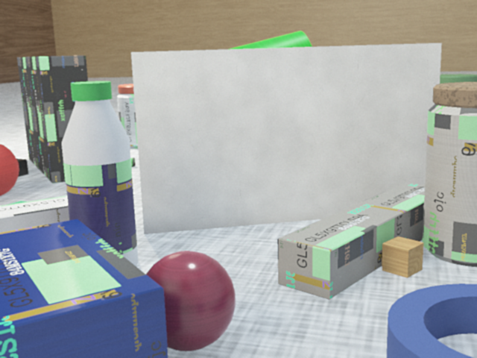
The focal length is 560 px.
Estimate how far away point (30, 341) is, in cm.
23.7
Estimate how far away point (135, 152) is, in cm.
99.1
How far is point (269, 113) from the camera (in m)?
0.538
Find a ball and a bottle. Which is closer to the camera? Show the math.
Ball: pixel (194, 298), depth ≈ 30.1 cm
Bottle: pixel (100, 168), depth ≈ 42.4 cm
Depths: 30.1 < 42.4
Closer: ball
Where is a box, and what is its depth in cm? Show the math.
Location: (48, 107)
Endpoints: (51, 57), (62, 181)
Span in pixels = √((62 - 51)² + (181 - 57)²) = 124 px
Physical span ≈ 16.7 cm
Depth = focal length × physical span / span in pixels = 560 × 16.7 / 124 = 75.4 cm
